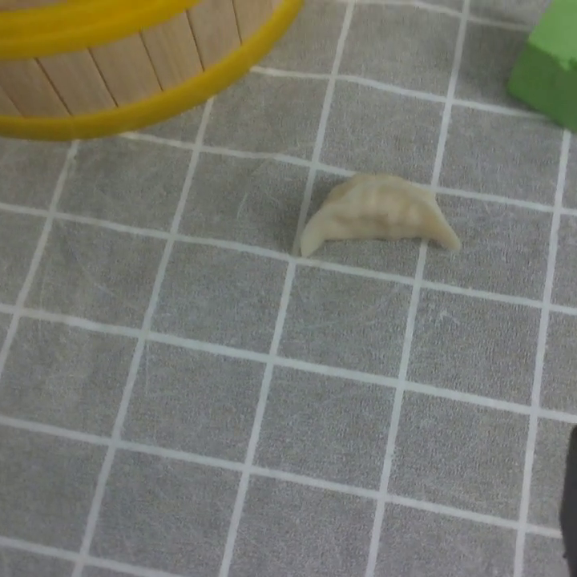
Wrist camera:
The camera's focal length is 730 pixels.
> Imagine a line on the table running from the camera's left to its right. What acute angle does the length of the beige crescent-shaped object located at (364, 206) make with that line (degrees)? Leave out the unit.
1
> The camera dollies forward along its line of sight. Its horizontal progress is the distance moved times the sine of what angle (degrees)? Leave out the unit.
18
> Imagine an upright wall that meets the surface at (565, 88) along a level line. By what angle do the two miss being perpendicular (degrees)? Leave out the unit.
90
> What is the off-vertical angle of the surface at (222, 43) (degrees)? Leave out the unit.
2
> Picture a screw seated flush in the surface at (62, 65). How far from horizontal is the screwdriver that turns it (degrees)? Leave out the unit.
3
